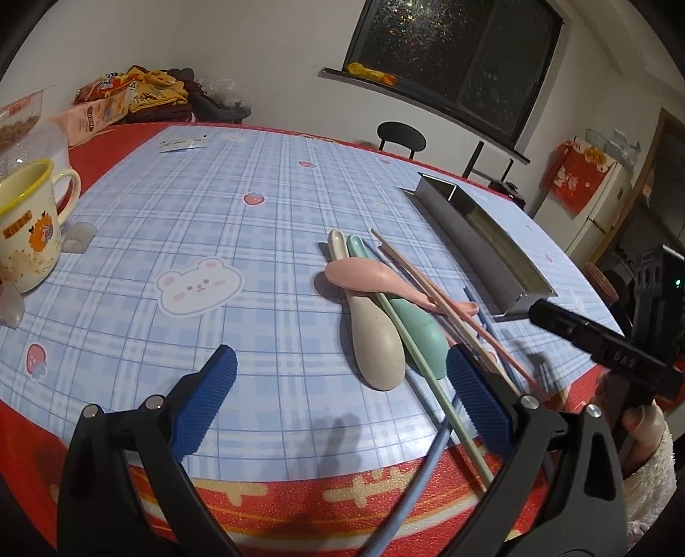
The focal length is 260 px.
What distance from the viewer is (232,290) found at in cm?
18.1

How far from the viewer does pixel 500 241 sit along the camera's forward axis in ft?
1.15

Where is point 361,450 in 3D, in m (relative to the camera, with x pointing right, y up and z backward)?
(0.011, -0.098, -0.123)

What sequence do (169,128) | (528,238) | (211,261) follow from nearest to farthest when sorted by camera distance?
(211,261) → (169,128) → (528,238)

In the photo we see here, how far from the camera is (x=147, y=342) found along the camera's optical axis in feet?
0.42

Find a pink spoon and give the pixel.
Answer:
(364, 277)

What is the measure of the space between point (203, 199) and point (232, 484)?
0.879 ft

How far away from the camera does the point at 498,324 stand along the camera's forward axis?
24.1cm

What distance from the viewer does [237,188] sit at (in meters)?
0.29

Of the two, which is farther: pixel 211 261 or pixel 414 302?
pixel 414 302

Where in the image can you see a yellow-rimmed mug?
(26,232)

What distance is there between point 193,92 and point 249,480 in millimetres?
1077

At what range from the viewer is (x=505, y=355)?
19.1 centimetres

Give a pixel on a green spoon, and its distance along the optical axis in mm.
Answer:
(422, 332), 181 mm

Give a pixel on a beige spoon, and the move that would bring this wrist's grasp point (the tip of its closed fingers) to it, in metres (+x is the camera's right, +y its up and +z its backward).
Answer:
(377, 343), offset (0.023, -0.009, -0.034)

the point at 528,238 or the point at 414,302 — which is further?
the point at 528,238

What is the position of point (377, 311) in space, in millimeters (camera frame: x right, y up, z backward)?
(25, -26, -185)

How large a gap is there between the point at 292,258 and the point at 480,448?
0.21 meters

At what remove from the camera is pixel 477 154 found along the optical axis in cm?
142.4

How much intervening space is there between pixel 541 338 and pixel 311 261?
284 millimetres

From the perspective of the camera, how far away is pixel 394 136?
112.5cm
